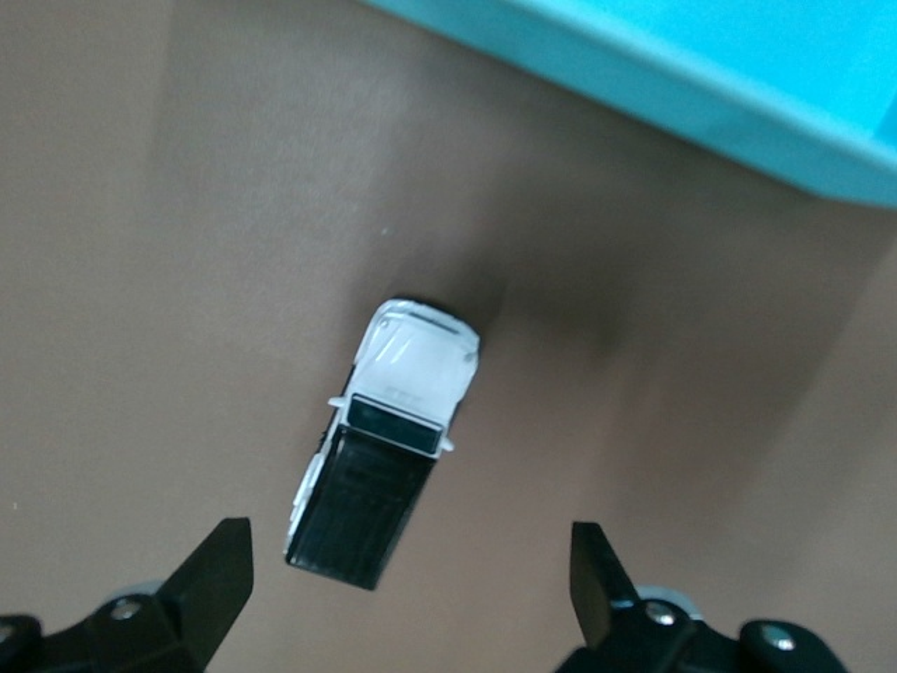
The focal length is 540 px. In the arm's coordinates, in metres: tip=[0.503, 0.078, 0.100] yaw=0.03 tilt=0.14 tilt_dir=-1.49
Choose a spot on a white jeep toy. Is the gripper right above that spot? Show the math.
White jeep toy: pixel (400, 422)
Spot straight below the gripper: (422, 452)
Gap right in the picture ≈ -0.010 m
Gap up in the picture ≈ 0.010 m
Picture right, in the arm's axes = (cos(yaw), sin(yaw)) = (cos(0.03), sin(0.03)) = (1.000, 0.030)
Picture up, in the arm's axes = (-sin(yaw), cos(yaw)) = (-0.030, 1.000)
Move = gap right × picture right + gap up × picture up = -0.010 × (1.000, 0.030) + 0.010 × (-0.030, 1.000) = (-0.010, 0.010) m
Goal = tip + move = (0.503, 0.078) + (-0.010, 0.010) = (0.493, 0.088) m
Length of the move = √((-0.010)² + 0.010²) = 0.014 m
Lined up (within 0.02 m)? 0.014 < 0.02, so yes
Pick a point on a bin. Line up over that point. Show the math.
Bin: pixel (673, 72)
Spot straight below the gripper: (422, 452)
Gap right in the picture ≈ 0.069 m
Gap up in the picture ≈ 0.130 m
Picture right, in the arm's axes = (cos(yaw), sin(yaw)) = (cos(0.03), sin(0.03)) = (1.000, 0.030)
Picture up, in the arm's axes = (-sin(yaw), cos(yaw)) = (-0.030, 1.000)
Move = gap right × picture right + gap up × picture up = 0.069 × (1.000, 0.030) + 0.130 × (-0.030, 1.000) = (0.065, 0.132) m
Goal = tip + move = (0.503, 0.078) + (0.065, 0.132) = (0.568, 0.210) m
Length of the move = √(0.065² + 0.132²) = 0.147 m
Lined up already (within 0.02 m)? 0.147 ≥ 0.02, so no
